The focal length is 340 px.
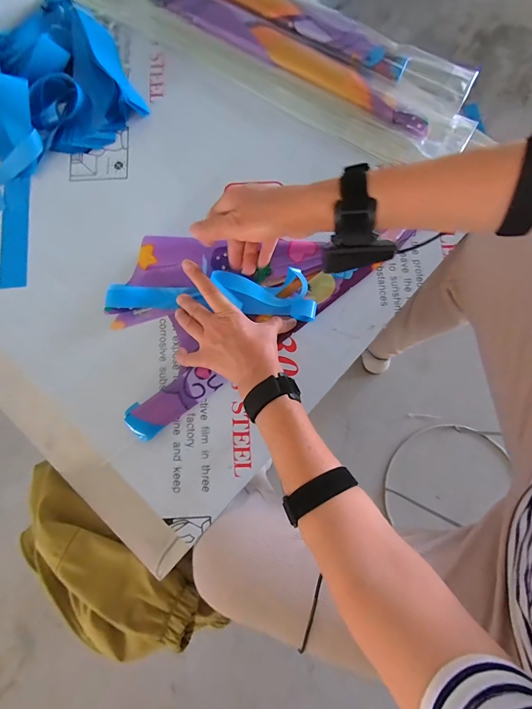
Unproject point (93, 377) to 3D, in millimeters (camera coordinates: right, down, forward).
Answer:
(-231, 30, 453)

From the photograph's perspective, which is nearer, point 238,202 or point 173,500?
point 238,202

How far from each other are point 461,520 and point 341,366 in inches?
24.55

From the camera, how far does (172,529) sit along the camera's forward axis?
427 mm

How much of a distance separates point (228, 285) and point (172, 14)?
19.61 inches

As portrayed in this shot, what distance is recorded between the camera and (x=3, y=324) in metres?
0.46

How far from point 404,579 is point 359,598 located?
1.37 inches

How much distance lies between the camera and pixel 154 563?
417 mm

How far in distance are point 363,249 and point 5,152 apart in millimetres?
558

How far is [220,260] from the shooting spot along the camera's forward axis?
1.569 feet

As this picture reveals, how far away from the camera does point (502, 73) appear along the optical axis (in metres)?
1.08

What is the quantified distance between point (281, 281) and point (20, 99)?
0.48 meters

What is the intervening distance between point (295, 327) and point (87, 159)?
0.42 m

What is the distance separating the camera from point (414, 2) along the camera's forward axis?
3.739 feet

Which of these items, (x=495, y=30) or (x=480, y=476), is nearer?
(x=480, y=476)

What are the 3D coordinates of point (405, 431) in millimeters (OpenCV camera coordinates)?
(368, 203, 890)

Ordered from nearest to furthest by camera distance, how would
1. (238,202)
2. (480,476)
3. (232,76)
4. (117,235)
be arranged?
(238,202) < (117,235) < (232,76) < (480,476)

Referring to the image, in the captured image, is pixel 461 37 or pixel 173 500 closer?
pixel 173 500

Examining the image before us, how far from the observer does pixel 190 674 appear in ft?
2.79

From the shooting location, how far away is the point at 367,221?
0.30 m

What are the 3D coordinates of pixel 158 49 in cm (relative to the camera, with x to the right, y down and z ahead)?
(-17.8, -50.7, 56.0)

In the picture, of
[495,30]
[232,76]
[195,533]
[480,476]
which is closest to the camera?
[195,533]

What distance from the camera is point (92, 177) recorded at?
51.8 centimetres
